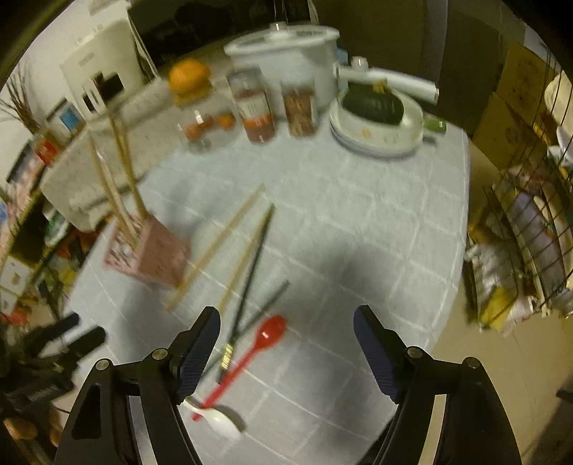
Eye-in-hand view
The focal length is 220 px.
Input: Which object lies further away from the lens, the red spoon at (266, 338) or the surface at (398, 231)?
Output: The surface at (398, 231) lies farther out.
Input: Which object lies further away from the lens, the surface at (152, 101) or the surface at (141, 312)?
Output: The surface at (152, 101) lies farther out.
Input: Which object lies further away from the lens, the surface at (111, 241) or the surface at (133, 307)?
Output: The surface at (133, 307) lies farther out.
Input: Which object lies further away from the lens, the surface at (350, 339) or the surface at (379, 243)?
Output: The surface at (379, 243) lies farther out.
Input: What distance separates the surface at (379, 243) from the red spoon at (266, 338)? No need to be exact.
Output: Looks like 18 centimeters.
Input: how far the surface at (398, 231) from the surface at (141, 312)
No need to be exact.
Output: Best guess: 39 centimeters.
